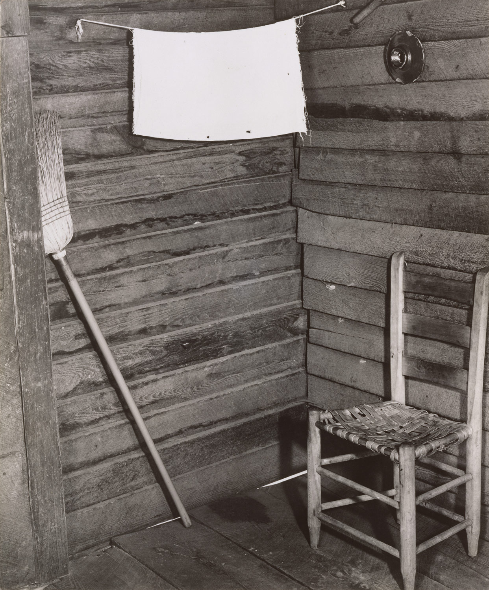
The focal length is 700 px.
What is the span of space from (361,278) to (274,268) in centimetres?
40

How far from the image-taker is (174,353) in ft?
9.23

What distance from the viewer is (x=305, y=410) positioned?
3268 millimetres

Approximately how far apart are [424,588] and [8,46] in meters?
2.19

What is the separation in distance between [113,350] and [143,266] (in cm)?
34

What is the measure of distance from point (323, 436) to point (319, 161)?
3.99 ft

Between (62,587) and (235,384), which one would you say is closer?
(62,587)

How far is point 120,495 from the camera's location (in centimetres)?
274

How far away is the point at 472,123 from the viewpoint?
236 centimetres

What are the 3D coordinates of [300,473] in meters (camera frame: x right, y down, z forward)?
(0.26, 0.84, 3.28)

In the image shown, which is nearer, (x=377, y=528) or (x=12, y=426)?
(x=12, y=426)

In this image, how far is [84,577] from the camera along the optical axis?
2.50m

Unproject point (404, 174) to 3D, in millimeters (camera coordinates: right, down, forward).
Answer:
(601, -450, 2621)

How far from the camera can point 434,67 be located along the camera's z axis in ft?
7.89

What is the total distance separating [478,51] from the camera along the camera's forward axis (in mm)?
2268

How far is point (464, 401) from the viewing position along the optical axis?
2582 mm

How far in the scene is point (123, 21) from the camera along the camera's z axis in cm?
249

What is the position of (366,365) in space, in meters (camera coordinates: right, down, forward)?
(0.51, 0.30, 2.94)

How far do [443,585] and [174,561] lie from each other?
3.13ft

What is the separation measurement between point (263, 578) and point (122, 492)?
0.66m

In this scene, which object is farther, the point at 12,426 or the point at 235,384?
the point at 235,384
